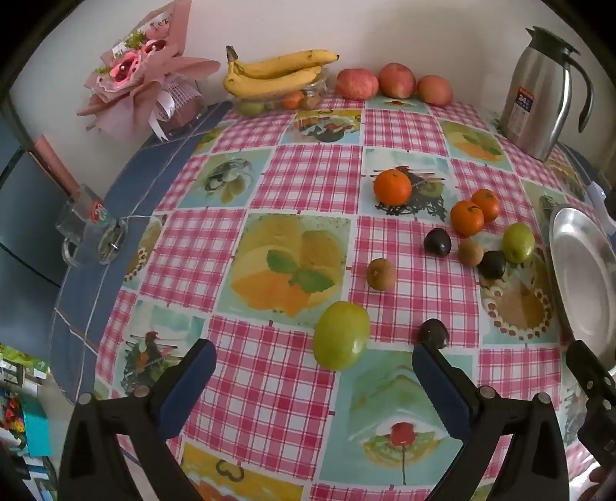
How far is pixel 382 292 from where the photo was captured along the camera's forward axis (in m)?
0.20

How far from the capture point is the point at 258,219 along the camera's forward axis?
25.1cm

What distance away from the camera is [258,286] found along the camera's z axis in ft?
0.71

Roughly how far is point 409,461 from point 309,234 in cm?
22.7

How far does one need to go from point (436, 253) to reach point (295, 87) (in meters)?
0.35

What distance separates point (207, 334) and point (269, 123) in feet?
1.14

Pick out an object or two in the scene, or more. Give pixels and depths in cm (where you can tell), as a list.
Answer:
- pink bouquet (142, 77)
- glass mug (89, 231)
- checked tablecloth (308, 185): 26.6 cm

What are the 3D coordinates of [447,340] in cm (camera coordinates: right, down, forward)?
(10.5, 5.4, 15.7)

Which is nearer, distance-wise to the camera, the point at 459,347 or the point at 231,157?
the point at 459,347

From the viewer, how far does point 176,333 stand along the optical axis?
0.675 ft

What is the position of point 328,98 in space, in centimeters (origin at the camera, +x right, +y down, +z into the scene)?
(3.2, -34.5, 38.0)

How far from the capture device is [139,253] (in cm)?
26.4

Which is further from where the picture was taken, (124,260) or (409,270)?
(124,260)

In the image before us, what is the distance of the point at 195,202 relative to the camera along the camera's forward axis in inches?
11.21

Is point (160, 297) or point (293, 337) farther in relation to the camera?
point (160, 297)

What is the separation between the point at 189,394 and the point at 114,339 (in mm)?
247

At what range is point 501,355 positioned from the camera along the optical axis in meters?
0.15

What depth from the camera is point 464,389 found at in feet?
0.20
